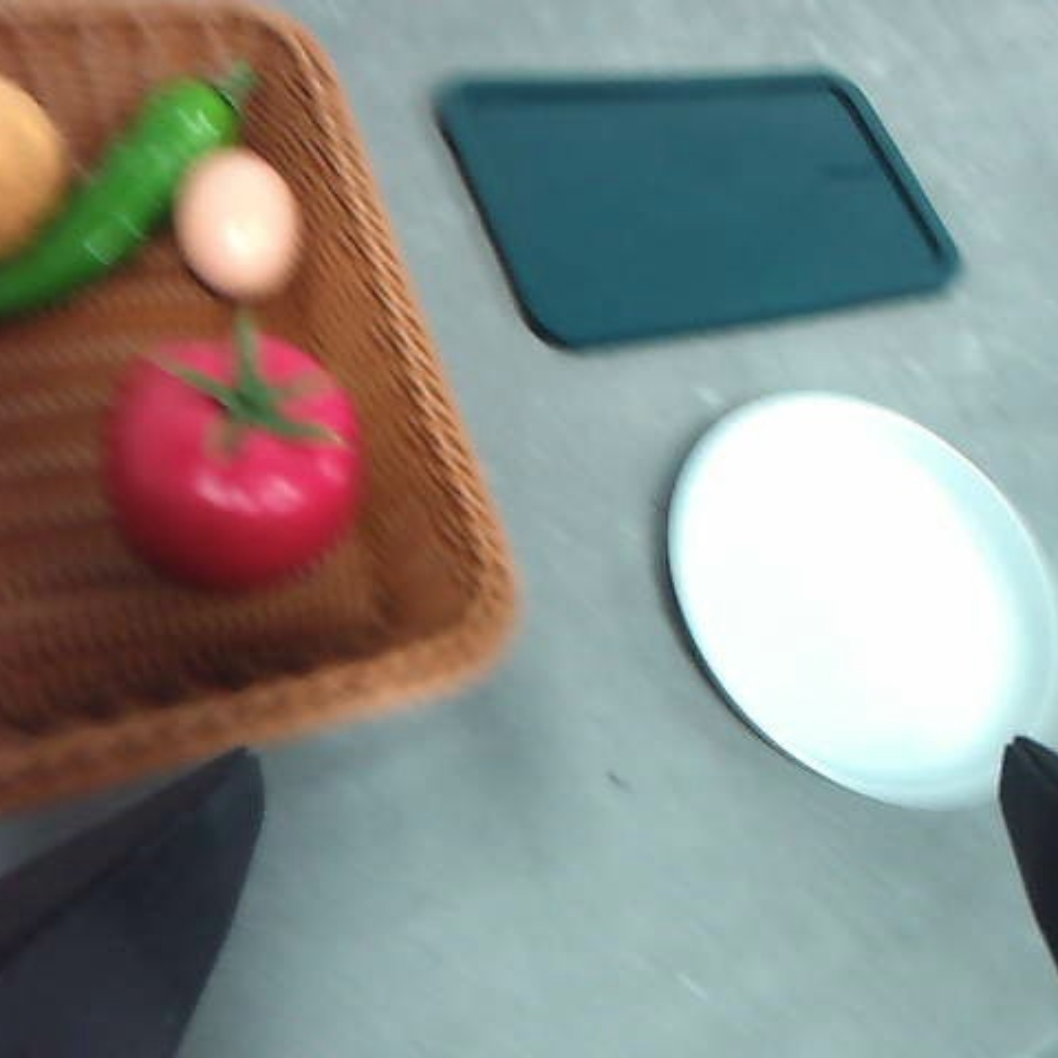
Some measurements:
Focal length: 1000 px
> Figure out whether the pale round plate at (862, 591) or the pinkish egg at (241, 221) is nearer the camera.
The pinkish egg is the nearer one.
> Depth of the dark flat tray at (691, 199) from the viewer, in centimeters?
53.2 cm or so.
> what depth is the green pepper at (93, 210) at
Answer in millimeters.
372 mm.
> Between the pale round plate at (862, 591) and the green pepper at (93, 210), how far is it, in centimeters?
Roughly 34.5 cm.
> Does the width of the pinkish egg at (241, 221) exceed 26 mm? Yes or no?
yes
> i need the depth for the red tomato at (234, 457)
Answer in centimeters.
It's 30.2 cm away.
